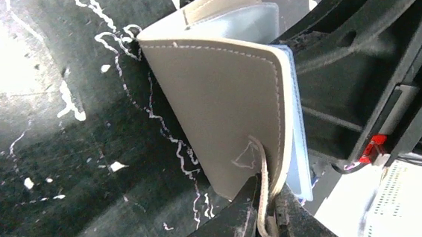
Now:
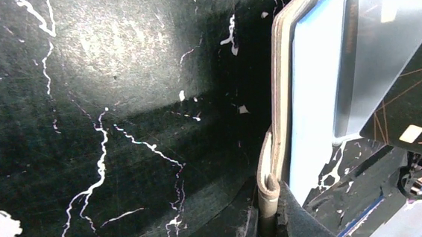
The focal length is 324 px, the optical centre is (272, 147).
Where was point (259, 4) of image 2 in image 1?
[94, 61]
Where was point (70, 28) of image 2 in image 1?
out of view
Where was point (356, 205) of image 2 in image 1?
hidden
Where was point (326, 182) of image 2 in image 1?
hidden
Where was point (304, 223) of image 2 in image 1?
on the gripper
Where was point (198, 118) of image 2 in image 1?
[61, 196]
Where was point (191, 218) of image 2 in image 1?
out of view
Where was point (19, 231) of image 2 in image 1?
out of view
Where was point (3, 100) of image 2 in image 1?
out of view
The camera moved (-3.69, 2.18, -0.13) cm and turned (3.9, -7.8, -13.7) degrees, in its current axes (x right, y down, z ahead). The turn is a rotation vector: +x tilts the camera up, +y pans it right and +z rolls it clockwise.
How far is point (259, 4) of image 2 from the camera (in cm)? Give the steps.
Match in image 1: (94, 61)
Lens distortion: small
Without the rotation = (94, 61) rotated by (-3.9, 7.8, 13.7) degrees = (170, 57)
Disparity in x = 170 - 259 = -89 px
Pixels from centre = 170 - 272 = -102 px
Depth = (focal length * move right - pixels from centre * move ahead) / disparity = (324 * (-3.69) - (-102) * (-0.13)) / (-89) = (-1195.56 - 13.26) / (-89) = -1208.82 / (-89) = 13.6 cm
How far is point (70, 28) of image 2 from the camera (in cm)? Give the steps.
Match in image 1: out of view, so can't triangulate
Estimated depth: about 8.9 cm
